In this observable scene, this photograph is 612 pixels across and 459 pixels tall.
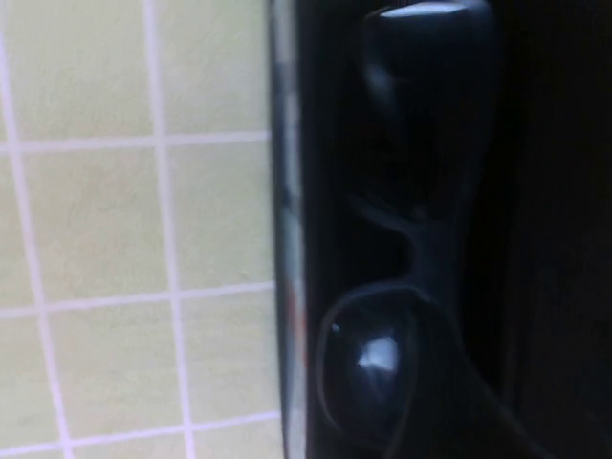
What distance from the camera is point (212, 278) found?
0.179 m

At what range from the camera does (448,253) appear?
0.177 meters

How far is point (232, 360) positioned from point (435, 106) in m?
0.101

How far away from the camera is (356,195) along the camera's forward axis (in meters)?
0.170

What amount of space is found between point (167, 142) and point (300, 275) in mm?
56

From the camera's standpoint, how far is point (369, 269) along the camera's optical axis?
17.5cm

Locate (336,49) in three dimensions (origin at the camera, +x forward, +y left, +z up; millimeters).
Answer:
(158, -9, 52)

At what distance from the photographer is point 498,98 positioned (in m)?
0.166

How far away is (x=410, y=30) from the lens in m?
0.157

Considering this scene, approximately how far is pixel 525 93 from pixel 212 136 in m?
0.089

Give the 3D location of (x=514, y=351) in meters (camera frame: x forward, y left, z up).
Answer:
(0.185, -0.067, -0.035)

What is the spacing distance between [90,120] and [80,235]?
1.31 inches

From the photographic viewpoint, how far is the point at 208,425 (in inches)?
7.64

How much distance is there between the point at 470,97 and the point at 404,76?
0.067 ft

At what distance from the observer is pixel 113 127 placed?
16.1 cm

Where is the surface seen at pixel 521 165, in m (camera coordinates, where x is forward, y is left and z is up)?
(0.169, -0.063, 0.022)

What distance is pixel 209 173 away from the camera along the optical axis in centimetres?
16.9

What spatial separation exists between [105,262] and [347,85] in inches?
3.41
